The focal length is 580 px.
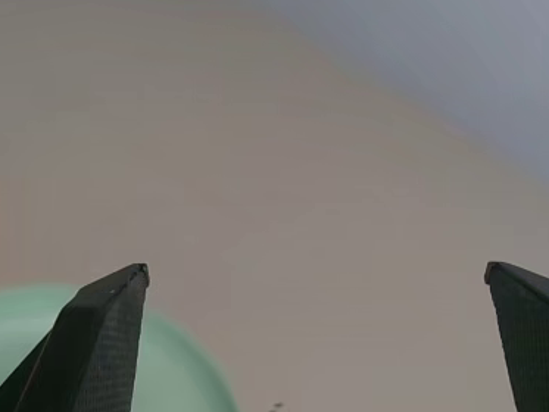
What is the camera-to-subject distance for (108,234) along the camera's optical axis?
16.41 inches

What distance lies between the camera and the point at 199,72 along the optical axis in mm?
691

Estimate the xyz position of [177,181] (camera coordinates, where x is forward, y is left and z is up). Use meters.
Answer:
(0.502, 0.084, 0.020)

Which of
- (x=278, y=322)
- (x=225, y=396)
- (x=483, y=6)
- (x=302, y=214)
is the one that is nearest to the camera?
(x=225, y=396)

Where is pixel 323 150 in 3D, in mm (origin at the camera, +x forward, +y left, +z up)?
(656, -54, 61)

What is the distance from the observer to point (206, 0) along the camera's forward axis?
89.6cm

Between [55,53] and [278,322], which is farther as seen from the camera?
[55,53]

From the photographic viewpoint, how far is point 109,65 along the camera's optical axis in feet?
2.023

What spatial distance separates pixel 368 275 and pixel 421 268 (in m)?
0.071

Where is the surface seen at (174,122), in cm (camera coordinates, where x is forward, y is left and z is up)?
(57.8, 9.9, 8.1)

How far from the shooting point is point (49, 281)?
35.9 cm

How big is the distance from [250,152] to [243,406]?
305 mm

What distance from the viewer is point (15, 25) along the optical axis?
605 millimetres

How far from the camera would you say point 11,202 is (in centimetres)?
40.4

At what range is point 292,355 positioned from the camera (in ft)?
1.286

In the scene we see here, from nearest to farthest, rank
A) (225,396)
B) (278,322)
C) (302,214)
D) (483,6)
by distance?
(225,396)
(278,322)
(302,214)
(483,6)

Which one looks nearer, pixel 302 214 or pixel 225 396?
pixel 225 396

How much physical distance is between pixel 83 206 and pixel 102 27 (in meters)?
0.333

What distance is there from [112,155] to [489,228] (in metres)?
0.430

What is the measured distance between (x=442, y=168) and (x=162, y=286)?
472 mm

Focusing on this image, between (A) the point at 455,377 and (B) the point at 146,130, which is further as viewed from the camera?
(B) the point at 146,130

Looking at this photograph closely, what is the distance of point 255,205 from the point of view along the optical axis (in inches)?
20.44

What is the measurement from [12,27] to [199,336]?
1.352ft
